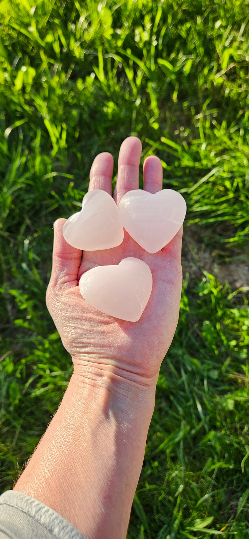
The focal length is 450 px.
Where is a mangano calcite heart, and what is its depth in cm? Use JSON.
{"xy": [118, 288], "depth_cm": 32.7}
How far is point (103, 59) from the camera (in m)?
0.47
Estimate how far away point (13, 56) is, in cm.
48.0
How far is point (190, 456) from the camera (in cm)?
34.9
